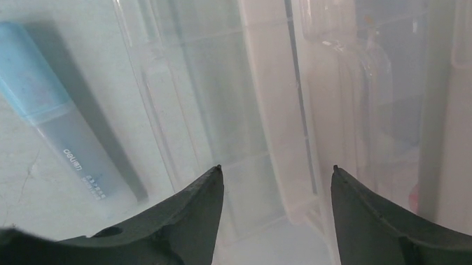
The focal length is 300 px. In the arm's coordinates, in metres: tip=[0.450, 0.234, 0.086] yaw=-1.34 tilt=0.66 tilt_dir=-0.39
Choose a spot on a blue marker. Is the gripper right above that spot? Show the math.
Blue marker: at (14, 64)
Going straight down, the gripper lands at: (234, 128)
Error right in the image ≈ -0.106 m
Error up in the image ≈ 0.051 m
Image right, in the arm's axes = (cos(yaw), sin(yaw)) = (cos(-1.34), sin(-1.34)) = (0.229, -0.973)
Image up, in the arm's axes = (-sin(yaw), cos(yaw)) = (0.973, 0.229)
Move = error right × image right + error up × image up = -0.106 × (0.229, -0.973) + 0.051 × (0.973, 0.229) = (0.025, 0.115) m
Goal = tip + move = (0.450, 0.234) + (0.025, 0.115) = (0.475, 0.349) m
Distance to move = √(0.025² + 0.115²) = 0.118 m
Lined up (within 0.02 m)? 0.118 ≥ 0.02, so no
